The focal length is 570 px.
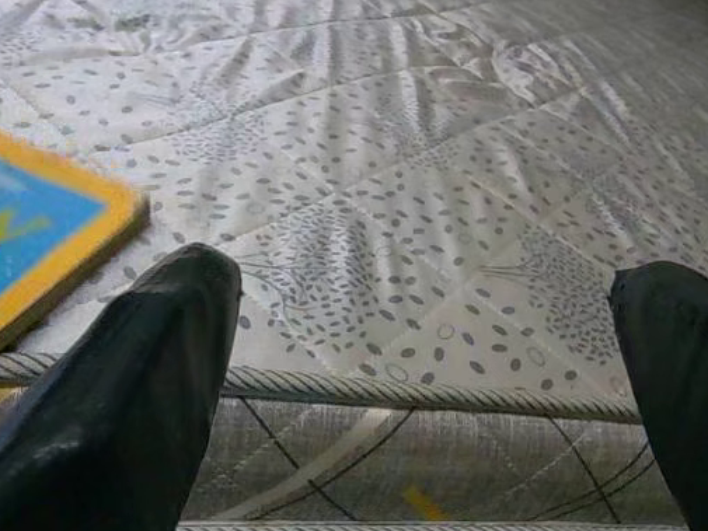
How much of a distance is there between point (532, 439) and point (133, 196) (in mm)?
224

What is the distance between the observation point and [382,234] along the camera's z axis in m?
0.331

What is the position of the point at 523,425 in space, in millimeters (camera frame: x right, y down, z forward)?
(79, 75, 263)

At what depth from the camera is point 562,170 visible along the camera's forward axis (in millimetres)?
456

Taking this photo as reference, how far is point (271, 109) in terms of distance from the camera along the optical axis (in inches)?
15.85

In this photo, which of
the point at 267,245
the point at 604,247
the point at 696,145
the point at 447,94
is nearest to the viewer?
the point at 267,245

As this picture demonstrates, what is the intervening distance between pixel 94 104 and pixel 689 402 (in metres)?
0.364

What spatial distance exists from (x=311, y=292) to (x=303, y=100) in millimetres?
197

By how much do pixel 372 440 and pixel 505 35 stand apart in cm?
58.2

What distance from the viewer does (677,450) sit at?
8.0 cm

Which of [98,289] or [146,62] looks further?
[146,62]

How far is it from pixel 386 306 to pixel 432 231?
0.077 meters

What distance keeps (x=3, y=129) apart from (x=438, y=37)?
0.438 metres

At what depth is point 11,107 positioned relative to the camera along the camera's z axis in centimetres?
33.0

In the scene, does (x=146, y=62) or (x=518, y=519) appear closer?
(x=518, y=519)

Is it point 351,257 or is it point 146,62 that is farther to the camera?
point 146,62

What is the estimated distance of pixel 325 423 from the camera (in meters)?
0.241

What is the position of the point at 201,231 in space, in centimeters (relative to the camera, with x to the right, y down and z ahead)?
(-7.8, -1.7, 29.5)

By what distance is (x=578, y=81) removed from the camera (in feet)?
2.066

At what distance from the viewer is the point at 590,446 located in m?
0.271

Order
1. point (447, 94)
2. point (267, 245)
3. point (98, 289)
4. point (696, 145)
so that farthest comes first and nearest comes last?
point (696, 145), point (447, 94), point (267, 245), point (98, 289)

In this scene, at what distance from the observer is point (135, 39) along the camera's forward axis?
1.394ft

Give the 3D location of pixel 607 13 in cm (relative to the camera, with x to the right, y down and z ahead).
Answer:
(43.4, -43.1, 93.9)
